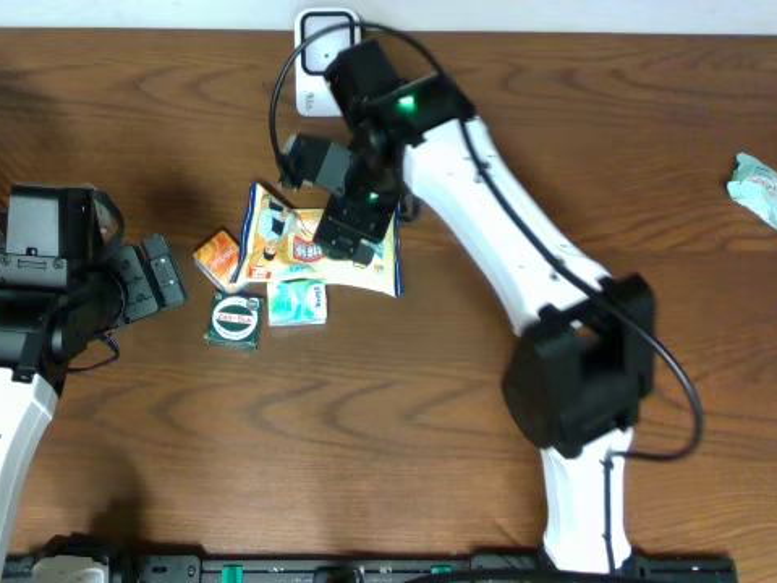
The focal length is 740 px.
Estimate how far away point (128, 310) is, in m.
0.65
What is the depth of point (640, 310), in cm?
48.9
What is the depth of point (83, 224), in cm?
55.4
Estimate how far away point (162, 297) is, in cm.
66.7
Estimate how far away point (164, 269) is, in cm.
66.3
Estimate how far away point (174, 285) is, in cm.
66.3
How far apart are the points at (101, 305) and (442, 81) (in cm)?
33.1
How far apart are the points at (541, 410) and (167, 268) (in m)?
0.34
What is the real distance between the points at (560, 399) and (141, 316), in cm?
35.4
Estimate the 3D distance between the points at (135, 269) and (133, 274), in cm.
0.5
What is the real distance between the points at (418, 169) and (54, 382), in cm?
31.2
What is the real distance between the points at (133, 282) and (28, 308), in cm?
17.0
